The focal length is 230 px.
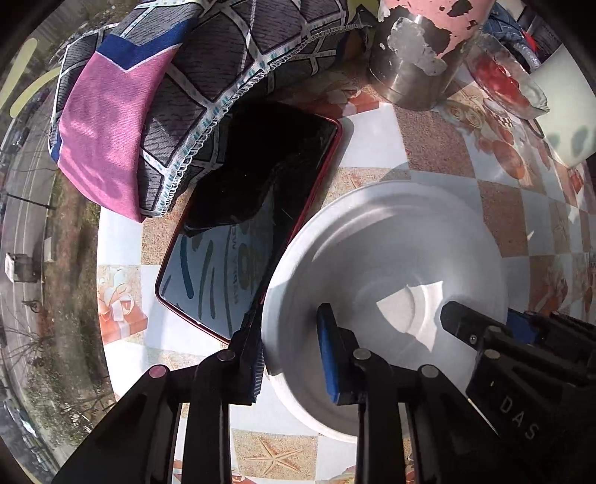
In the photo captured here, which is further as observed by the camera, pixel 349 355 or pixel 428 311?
pixel 428 311

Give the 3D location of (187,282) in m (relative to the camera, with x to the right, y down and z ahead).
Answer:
(-0.057, 0.016, 0.115)

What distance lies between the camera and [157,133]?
0.205 ft

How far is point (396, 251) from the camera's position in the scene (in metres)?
0.102

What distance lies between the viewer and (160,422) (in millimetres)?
46

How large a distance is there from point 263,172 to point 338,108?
6.8 centimetres

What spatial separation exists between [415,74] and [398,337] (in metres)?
0.154

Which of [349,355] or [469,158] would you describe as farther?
[469,158]

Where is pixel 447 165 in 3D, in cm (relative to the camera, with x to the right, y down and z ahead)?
(10.0, -5.7, 11.5)

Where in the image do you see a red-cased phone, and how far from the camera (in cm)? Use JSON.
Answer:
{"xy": [257, 222], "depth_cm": 11.4}

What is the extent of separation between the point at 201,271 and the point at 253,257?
0.098ft

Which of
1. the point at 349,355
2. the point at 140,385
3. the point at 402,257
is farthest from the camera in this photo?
the point at 402,257

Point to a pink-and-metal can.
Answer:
(420, 56)

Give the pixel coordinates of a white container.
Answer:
(566, 119)

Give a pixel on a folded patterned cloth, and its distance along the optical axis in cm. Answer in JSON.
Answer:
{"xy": [168, 93], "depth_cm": 5.8}

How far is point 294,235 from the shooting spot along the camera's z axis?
11.2 centimetres

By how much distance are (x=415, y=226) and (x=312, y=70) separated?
122 millimetres

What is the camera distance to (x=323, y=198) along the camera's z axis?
12.0 cm

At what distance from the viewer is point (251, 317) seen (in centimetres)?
10.9

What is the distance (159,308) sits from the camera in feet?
0.404

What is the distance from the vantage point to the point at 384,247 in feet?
0.330

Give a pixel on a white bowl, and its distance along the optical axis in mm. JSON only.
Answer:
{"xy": [387, 261], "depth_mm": 107}
